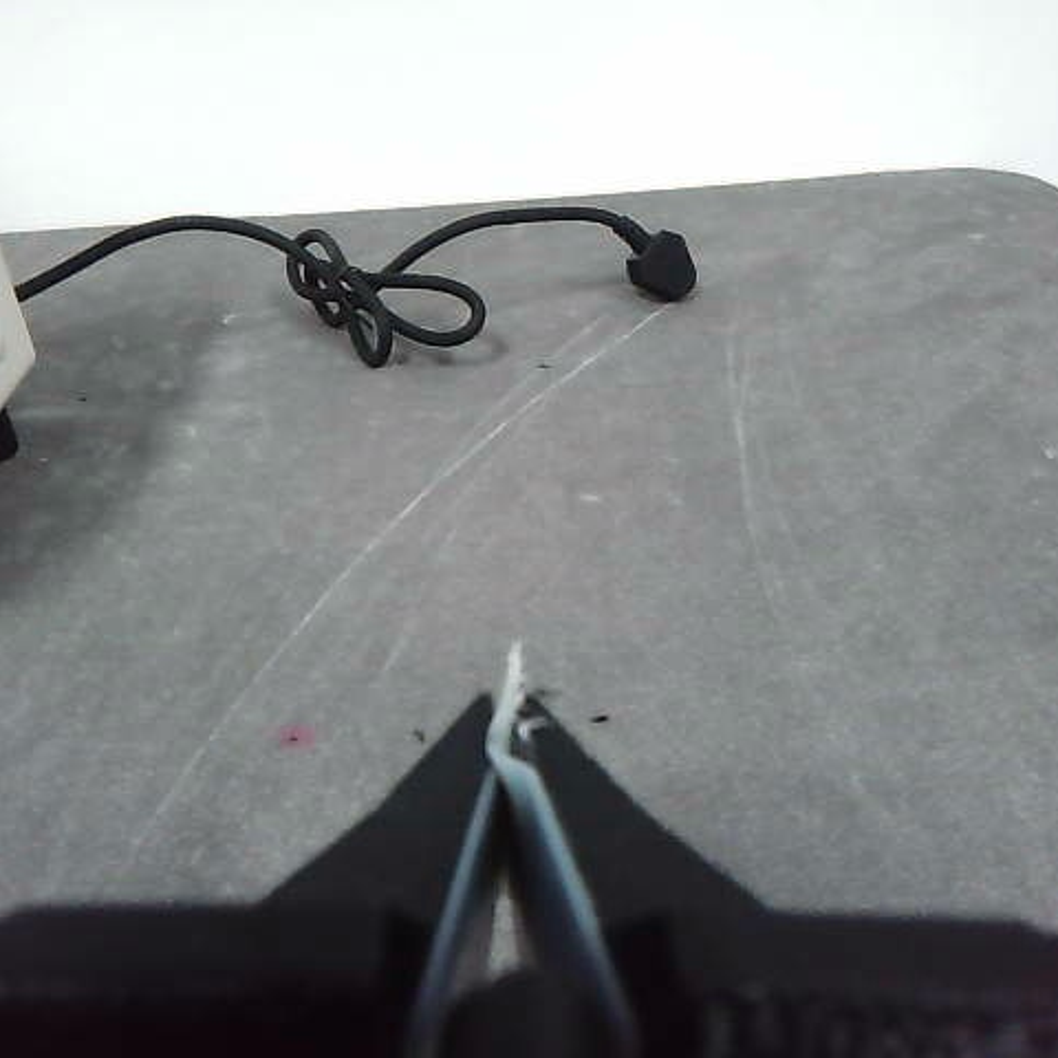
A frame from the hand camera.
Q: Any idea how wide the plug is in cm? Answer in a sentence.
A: Measured across, the plug comes to 3.4 cm.
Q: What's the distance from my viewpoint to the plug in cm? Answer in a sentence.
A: Along the camera's viewing axis, the plug is 53.5 cm out.
